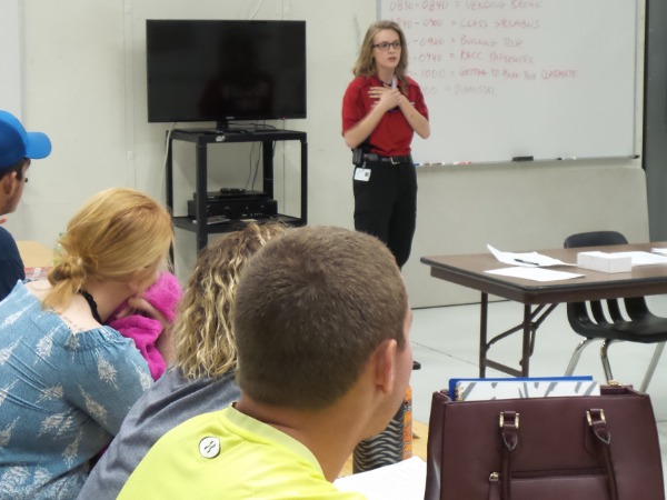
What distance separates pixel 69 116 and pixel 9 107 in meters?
0.34

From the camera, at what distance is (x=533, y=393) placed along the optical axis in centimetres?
193

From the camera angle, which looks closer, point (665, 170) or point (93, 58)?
point (93, 58)

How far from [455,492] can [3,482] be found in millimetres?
867

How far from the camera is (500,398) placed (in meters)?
1.92

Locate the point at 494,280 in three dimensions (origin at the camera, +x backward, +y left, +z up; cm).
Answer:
(-389, -60, -11)

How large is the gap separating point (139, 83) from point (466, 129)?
2.16 meters

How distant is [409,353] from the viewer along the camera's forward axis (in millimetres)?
1245

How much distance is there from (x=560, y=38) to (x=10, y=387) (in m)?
5.73

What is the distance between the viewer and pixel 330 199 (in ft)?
21.4

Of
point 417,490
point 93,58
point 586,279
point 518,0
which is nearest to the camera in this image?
point 417,490

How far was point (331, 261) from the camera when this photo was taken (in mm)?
1128

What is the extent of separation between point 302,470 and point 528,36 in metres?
6.16

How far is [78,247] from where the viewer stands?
2.09m

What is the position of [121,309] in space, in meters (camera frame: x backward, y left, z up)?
(-2.32, 0.48, -0.13)

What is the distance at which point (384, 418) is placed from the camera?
125 centimetres

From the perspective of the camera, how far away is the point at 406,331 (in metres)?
1.21

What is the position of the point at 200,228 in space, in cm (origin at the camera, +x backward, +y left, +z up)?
(-566, 73, 12)

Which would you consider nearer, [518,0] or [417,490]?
[417,490]

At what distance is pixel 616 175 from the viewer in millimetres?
7387

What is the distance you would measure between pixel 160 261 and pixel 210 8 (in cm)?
410

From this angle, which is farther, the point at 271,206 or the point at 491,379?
the point at 271,206

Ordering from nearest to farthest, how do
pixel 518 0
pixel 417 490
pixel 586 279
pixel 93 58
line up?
pixel 417 490 → pixel 586 279 → pixel 93 58 → pixel 518 0
